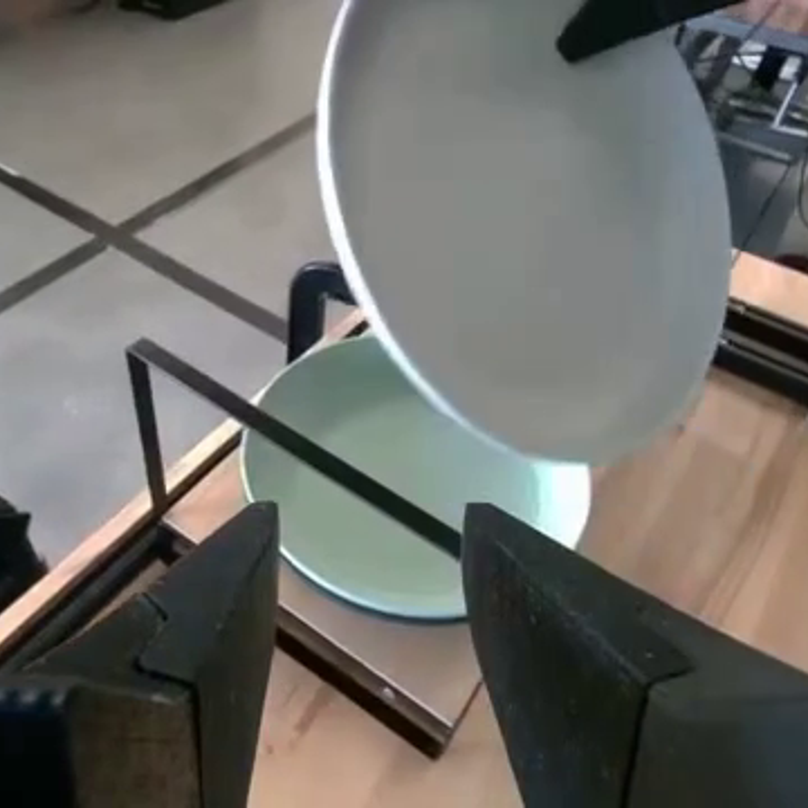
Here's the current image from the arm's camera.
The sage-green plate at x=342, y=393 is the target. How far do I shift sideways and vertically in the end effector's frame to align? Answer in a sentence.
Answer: To center the sage-green plate at x=342, y=393 on the tool axis, the gripper moves 0.006 metres right and 0.095 metres down.
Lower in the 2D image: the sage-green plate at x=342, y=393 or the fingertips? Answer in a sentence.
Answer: In the 2D image, the fingertips appear lower than the sage-green plate at x=342, y=393.
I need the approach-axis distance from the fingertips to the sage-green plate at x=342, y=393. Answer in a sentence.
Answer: Counting only the direction the gripper points, the sage-green plate at x=342, y=393 is ahead of the jaw tips by 0.349 metres.
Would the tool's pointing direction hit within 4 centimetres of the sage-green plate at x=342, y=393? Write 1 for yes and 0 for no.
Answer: 0
